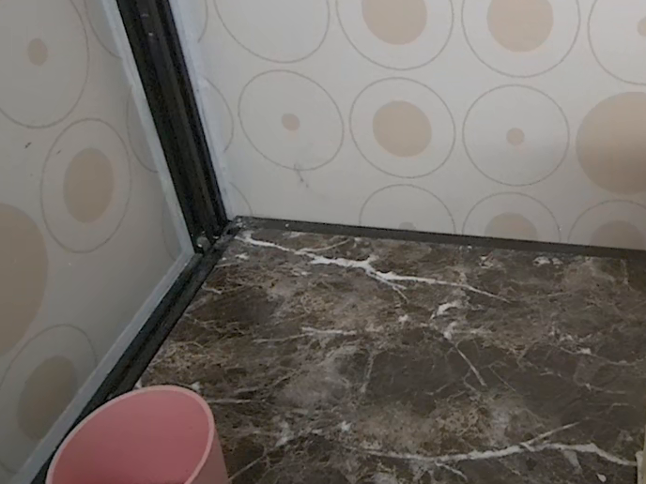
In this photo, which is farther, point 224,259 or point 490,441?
point 224,259

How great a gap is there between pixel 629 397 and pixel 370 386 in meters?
0.20

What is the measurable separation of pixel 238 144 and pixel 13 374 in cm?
25.9

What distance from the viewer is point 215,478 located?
1.293ft

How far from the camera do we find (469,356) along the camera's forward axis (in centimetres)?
51.8

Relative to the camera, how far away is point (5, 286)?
539 mm

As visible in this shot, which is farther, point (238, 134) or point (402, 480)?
point (238, 134)

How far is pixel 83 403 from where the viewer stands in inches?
24.50

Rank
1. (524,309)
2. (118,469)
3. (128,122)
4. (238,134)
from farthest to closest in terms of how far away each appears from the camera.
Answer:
(238,134), (128,122), (524,309), (118,469)

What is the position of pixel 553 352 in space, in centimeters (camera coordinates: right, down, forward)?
(18.9, 8.7, 50.4)

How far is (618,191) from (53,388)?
0.51m

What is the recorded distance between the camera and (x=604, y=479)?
417 mm

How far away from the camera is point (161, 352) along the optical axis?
23.15 inches

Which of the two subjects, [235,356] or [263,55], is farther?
[263,55]

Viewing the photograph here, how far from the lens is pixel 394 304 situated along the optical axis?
57.8cm

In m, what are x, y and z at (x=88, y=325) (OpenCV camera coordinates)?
(-0.183, 0.062, 0.628)

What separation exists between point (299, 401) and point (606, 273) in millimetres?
286

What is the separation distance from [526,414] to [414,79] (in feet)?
0.97

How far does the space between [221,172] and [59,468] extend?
0.37 meters

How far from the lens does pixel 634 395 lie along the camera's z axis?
45.8cm

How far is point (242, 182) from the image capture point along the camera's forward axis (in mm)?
718

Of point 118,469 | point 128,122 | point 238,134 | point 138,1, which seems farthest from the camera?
point 238,134

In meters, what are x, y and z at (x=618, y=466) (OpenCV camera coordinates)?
(0.205, 0.150, 0.422)
